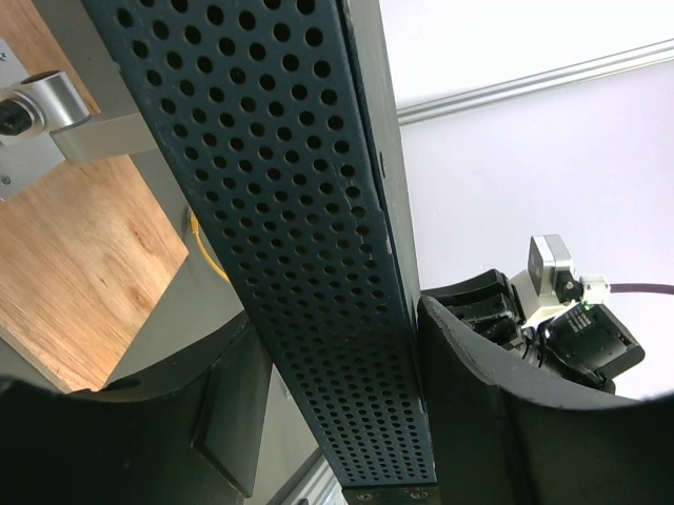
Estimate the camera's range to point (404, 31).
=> 80.1 cm
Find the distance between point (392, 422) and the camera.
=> 14.1 cm
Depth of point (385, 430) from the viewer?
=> 14.5 cm
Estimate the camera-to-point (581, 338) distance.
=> 37.3 cm
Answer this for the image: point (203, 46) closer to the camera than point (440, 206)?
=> Yes
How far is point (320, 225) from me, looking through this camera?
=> 9.1 cm
